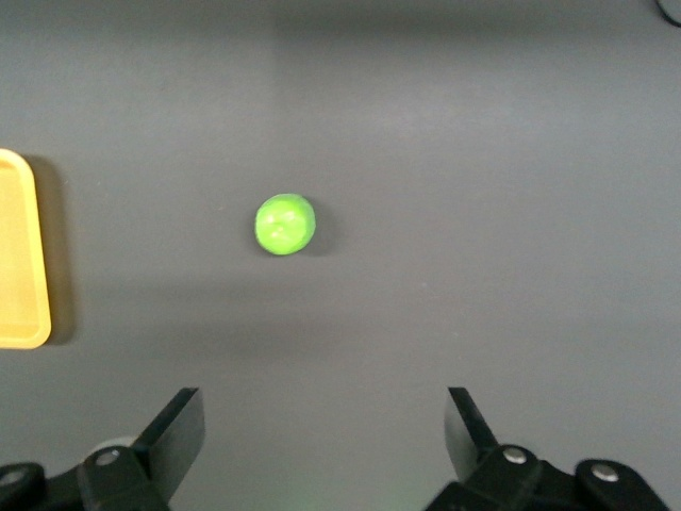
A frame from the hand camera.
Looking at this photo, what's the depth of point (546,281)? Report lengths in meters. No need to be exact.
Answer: 0.56 m or so.
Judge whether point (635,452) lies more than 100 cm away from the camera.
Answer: no
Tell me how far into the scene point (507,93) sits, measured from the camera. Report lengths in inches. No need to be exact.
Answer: About 20 in from the camera.
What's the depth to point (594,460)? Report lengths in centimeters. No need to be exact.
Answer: 10 cm from the camera.
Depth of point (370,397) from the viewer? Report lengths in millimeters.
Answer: Depth: 597 mm.
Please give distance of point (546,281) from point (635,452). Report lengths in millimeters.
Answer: Just about 312 mm.
